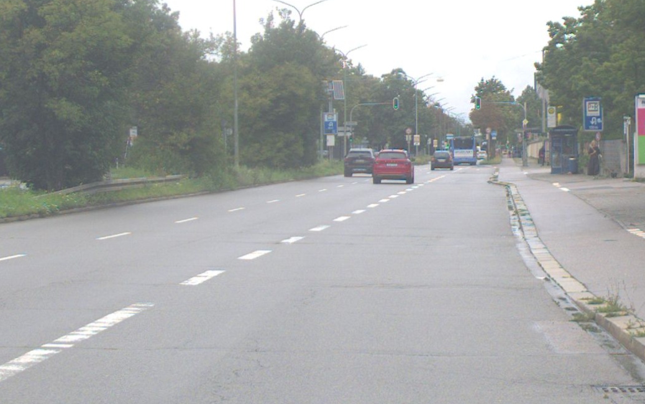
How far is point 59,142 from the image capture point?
2141 inches

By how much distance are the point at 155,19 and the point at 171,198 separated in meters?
10.3

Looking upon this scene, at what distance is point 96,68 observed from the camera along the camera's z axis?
52245mm

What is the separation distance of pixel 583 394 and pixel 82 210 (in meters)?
36.1

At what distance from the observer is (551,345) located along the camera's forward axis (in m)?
19.2

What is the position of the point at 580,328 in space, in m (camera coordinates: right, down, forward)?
(2.54, 1.24, 21.03)

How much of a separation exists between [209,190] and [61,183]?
16902 mm

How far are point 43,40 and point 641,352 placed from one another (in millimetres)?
40067

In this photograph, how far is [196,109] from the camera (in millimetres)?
74167

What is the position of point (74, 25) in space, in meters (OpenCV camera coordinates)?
(-6.25, -4.39, 53.53)

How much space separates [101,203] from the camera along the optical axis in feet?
177

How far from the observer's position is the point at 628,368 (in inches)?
667

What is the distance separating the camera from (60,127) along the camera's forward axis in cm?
5385

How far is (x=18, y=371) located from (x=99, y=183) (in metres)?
40.5

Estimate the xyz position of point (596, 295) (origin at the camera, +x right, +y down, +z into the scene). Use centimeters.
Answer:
(329, 112, 2564)

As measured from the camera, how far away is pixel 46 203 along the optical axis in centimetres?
5349

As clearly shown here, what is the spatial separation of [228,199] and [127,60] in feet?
64.2

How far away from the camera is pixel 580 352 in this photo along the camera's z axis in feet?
60.7
